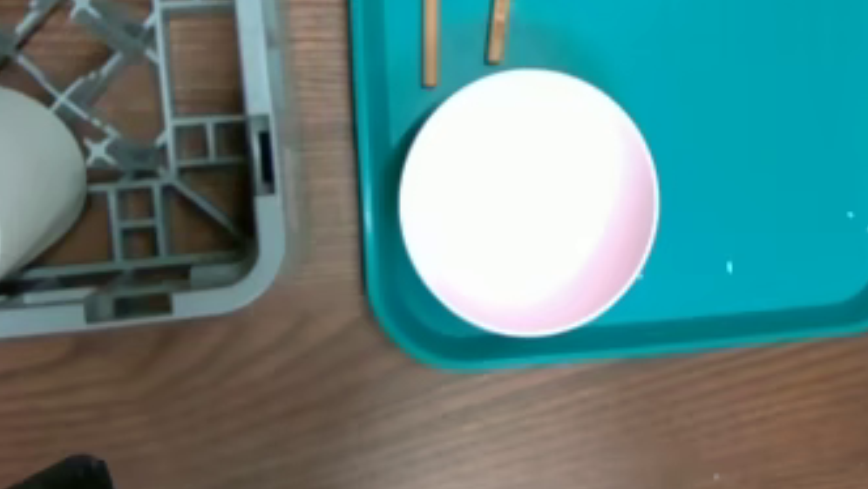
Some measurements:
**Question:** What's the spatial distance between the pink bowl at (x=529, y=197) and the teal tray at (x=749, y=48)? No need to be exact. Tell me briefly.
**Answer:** About 15 cm.

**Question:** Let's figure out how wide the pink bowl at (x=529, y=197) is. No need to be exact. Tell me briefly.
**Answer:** Around 12 cm across.

